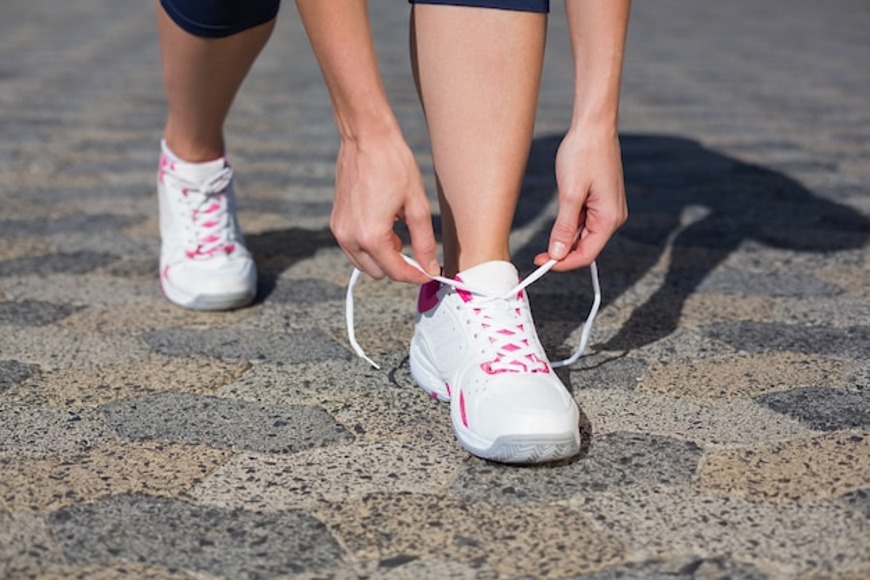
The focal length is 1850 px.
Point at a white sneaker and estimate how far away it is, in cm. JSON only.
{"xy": [492, 369], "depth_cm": 152.8}
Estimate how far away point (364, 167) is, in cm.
148.9
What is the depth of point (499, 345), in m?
1.540
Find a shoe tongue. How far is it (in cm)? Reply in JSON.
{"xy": [491, 277], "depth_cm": 156.2}
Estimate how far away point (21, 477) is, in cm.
143.2
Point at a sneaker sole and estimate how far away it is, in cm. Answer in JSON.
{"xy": [524, 447], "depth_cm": 145.0}
